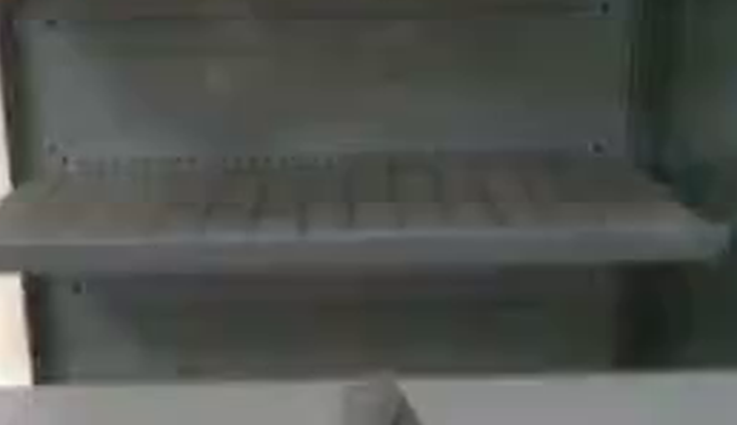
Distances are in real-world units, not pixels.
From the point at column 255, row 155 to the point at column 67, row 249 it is 1.4 feet.
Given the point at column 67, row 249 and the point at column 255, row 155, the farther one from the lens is the point at column 255, row 155.
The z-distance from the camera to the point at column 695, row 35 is 4.2 feet.
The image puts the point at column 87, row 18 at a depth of 4.5 feet.
